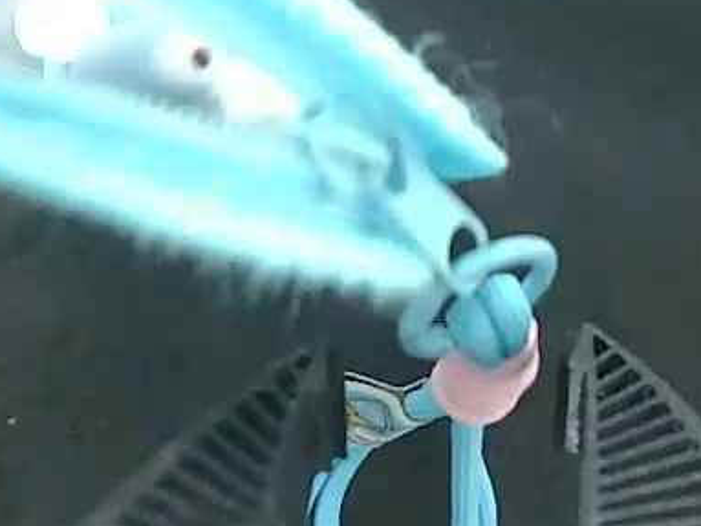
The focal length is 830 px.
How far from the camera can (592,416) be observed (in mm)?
108

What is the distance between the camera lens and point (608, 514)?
0.298 feet

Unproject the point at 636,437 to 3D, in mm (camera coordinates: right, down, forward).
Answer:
(36, 22, 103)

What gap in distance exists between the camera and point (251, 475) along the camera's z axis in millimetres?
101

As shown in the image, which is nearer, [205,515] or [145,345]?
[205,515]

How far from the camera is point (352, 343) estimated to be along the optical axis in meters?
0.24

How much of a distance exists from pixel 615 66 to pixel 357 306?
0.506ft

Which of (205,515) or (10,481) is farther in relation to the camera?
(10,481)

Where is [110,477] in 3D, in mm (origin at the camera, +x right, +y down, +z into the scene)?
(-60, 53, 216)

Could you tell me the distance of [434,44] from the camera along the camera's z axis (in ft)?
1.03

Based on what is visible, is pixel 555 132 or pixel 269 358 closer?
pixel 269 358

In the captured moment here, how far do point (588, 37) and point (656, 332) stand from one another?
0.436 feet

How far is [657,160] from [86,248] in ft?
0.65

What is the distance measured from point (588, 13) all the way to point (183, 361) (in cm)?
21.9

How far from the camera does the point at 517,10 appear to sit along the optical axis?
33.2cm

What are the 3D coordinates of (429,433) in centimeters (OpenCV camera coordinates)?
(2.2, 4.7, 23.1)

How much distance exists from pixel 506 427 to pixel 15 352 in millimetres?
135

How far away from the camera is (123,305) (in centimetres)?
24.2

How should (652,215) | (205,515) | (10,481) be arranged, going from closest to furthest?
(205,515)
(10,481)
(652,215)

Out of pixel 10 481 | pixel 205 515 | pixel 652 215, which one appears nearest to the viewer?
pixel 205 515

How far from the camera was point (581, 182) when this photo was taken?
0.940ft

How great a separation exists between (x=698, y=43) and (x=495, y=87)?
97mm

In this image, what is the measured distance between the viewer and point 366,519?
0.22 m
